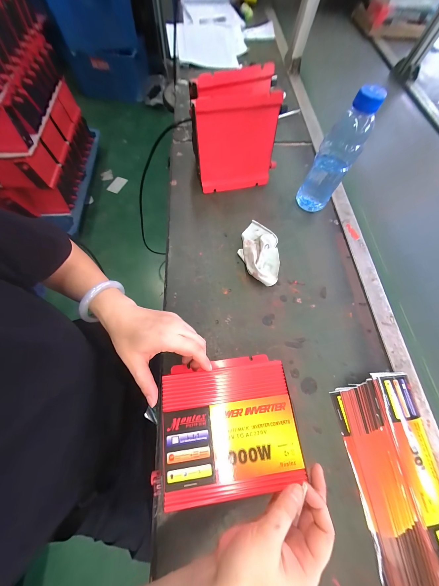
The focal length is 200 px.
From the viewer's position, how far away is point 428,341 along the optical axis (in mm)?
808

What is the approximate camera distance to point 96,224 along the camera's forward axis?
1.30m

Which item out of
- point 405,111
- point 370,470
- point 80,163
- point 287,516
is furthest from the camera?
point 80,163

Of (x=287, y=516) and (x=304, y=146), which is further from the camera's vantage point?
(x=304, y=146)

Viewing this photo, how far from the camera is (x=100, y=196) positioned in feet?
4.43

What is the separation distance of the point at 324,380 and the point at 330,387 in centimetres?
1.4

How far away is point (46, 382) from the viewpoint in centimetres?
19.5

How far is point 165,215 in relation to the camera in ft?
3.78

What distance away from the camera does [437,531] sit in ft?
0.81

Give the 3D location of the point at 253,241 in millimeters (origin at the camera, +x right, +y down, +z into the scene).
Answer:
(73, -112, 435)

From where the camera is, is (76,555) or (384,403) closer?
(384,403)

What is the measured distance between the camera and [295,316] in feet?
1.28

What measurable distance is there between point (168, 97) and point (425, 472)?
4.638ft

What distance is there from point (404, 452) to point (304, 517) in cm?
17.2

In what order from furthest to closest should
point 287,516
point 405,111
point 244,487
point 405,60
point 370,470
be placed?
point 405,111
point 405,60
point 370,470
point 244,487
point 287,516

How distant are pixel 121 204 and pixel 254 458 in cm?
148.9

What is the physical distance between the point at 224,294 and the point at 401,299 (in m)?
0.89

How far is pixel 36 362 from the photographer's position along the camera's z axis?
187 mm

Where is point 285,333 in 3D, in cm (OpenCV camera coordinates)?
(12.3, 7.5, 37.4)

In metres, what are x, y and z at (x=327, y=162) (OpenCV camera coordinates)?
(0.212, -0.256, 0.397)

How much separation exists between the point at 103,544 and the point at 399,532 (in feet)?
1.61

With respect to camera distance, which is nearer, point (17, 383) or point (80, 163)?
point (17, 383)

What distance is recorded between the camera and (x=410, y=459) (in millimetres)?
274
